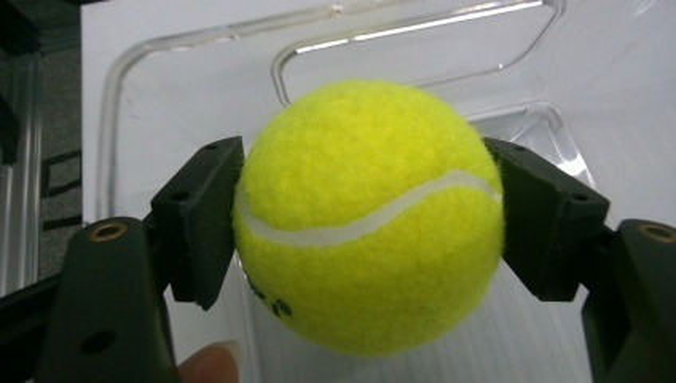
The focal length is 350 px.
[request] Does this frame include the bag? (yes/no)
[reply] No
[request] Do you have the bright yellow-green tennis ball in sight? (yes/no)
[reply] Yes
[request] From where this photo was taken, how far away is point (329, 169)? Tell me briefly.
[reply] Point (329, 169) has a depth from the camera of 72 mm.
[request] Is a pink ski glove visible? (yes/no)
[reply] No
